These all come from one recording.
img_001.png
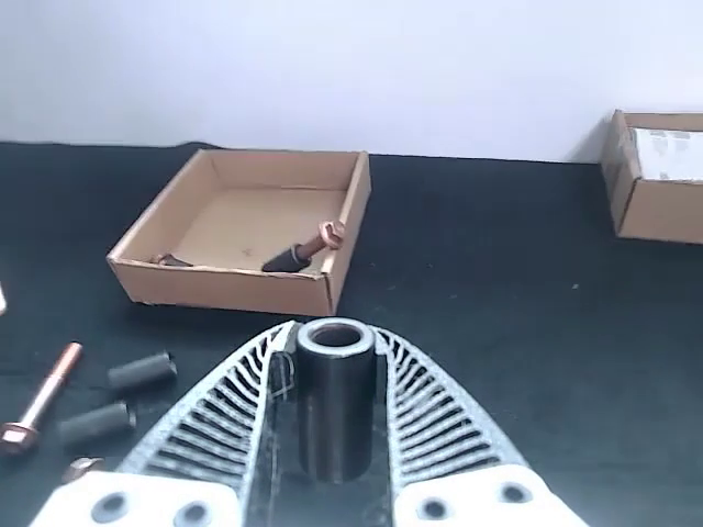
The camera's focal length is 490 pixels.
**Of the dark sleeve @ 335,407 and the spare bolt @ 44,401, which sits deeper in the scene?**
The spare bolt.

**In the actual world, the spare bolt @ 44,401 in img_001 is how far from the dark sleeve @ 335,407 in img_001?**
~0.243 meters.

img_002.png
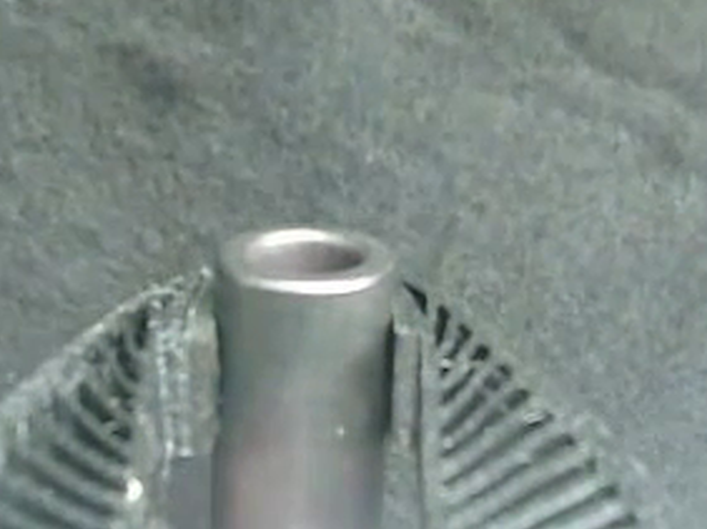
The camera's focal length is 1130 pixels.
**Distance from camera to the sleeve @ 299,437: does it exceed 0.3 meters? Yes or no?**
No.

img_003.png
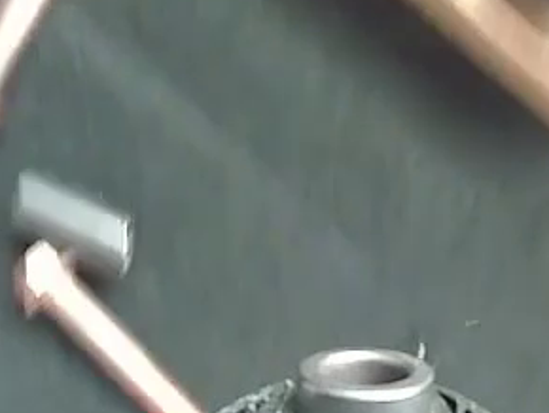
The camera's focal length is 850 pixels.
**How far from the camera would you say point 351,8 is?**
~0.281 meters.

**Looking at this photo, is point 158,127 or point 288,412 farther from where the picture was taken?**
Point 158,127.

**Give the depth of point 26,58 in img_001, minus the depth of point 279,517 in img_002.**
0.379 meters.

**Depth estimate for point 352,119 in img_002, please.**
~0.151 meters.

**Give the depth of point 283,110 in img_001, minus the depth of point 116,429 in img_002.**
0.376 meters.

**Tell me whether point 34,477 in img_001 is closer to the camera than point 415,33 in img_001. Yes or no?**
Yes.

